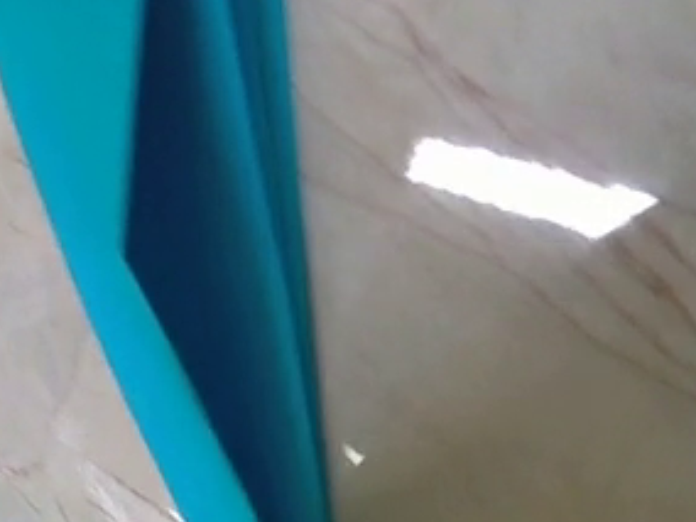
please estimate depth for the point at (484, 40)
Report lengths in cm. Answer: 6.1
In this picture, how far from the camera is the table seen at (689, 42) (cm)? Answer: 5.3
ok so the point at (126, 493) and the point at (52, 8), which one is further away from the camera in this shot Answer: point at (126, 493)
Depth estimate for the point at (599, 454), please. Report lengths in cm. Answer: 6.7
